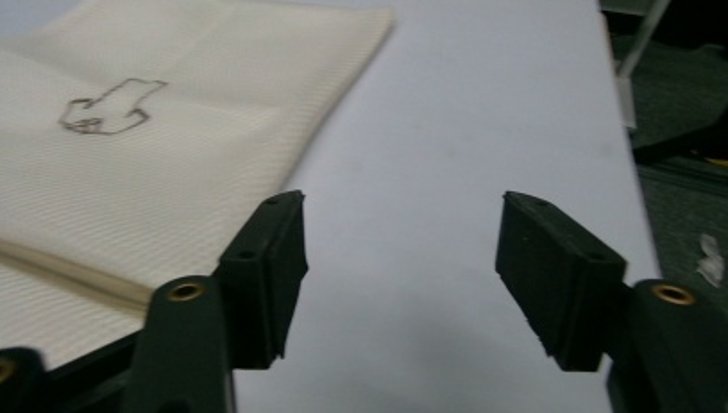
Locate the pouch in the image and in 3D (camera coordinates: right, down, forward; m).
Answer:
(151, 161), at (-0.122, -0.026, 0.224)

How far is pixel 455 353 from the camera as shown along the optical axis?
15.1 centimetres

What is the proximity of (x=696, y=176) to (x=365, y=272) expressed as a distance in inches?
65.50

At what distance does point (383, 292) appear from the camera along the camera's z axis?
16.8 centimetres

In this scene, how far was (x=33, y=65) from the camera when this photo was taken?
0.952 ft

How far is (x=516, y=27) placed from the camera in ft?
1.090

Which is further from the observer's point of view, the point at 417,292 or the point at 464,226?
the point at 464,226

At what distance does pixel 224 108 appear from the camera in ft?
0.842

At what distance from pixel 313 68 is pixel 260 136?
8.3 cm

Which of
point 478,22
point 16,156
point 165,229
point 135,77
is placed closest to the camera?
point 165,229

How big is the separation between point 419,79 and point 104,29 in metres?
0.272

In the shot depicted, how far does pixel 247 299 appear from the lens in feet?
0.231

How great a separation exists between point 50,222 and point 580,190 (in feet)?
0.892

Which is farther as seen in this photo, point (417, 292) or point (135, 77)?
point (135, 77)

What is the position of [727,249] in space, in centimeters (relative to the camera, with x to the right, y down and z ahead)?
(108.7, 12.9, 114.5)

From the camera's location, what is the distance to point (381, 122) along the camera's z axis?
0.807 feet

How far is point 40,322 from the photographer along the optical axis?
0.159 meters

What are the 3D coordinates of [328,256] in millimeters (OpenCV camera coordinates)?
(-17, 23, 181)
